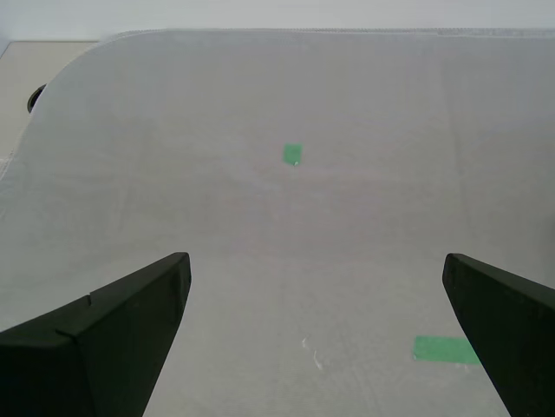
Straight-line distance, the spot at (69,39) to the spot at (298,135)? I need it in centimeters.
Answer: Around 38.2 cm, point to point.
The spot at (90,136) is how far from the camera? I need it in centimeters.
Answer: I'd say 39.5 cm.
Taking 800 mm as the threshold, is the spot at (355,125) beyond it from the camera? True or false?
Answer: False
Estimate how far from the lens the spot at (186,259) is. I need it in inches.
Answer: That's 4.1 in.
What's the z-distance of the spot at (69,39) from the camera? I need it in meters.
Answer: 0.489 m or so.
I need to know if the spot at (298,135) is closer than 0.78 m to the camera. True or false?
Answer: True
